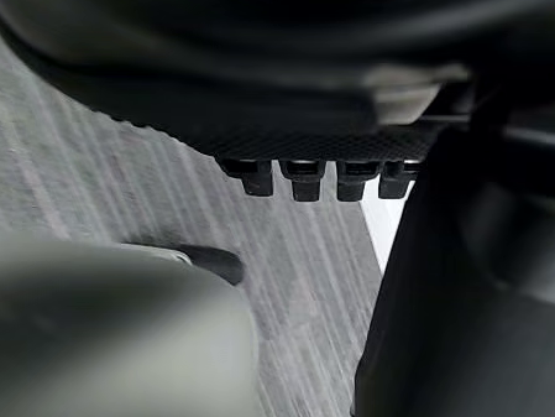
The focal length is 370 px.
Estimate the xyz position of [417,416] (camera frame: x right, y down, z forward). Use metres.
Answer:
(0.021, 0.031, 0.050)

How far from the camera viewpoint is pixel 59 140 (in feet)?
1.81

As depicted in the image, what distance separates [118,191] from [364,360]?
560 mm

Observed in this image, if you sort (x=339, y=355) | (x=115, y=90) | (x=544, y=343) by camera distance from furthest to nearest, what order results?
(x=339, y=355)
(x=115, y=90)
(x=544, y=343)

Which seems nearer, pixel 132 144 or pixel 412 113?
pixel 412 113

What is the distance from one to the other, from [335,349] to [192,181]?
1.307 feet

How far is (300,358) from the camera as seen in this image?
649 mm

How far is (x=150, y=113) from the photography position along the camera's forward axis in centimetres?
6.9

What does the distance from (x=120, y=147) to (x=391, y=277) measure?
0.57 metres

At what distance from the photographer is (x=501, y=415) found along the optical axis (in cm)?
4.5

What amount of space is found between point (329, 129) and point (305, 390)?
0.68m

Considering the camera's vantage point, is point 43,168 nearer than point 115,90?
No

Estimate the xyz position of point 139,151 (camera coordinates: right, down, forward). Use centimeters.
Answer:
(-19.6, -7.8, 58.0)

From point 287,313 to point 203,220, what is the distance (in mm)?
216

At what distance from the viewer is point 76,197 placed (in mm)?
550

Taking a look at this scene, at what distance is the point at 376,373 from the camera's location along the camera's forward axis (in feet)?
0.19

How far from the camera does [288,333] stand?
2.113 ft

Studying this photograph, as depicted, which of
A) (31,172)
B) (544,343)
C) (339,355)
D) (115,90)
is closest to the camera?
(544,343)

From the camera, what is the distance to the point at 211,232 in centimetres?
60.6

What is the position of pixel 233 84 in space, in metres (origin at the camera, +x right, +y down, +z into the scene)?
(-0.006, -0.017, 0.057)

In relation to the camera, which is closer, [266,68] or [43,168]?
[266,68]

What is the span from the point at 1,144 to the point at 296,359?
1.731ft

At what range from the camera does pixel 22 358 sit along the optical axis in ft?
0.44
